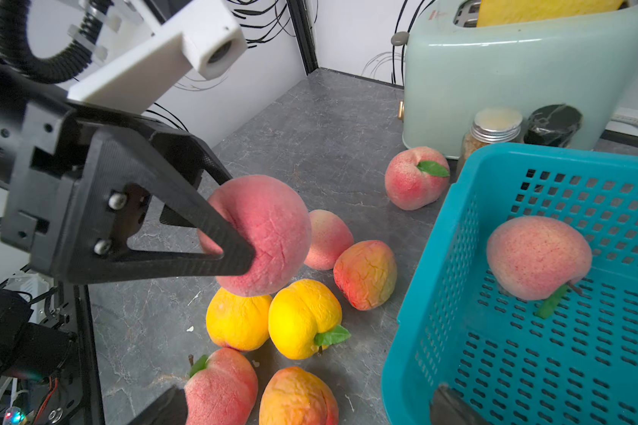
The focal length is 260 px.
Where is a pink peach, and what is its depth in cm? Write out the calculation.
Position in the image: (332, 238)
Endpoints: (327, 269), (333, 213)
Size in pixels = sqrt((333 - 327)^2 + (269 - 213)^2) = 56 px
Actual size ≈ 6.6 cm
Distance from the camera = focal length * actual size / size in pixels = 260 * 6.6 / 56 = 30.6 cm
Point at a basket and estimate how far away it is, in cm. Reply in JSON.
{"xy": [573, 379], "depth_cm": 21.9}
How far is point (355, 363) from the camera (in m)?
0.28
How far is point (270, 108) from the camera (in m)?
0.66
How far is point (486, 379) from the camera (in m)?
0.24
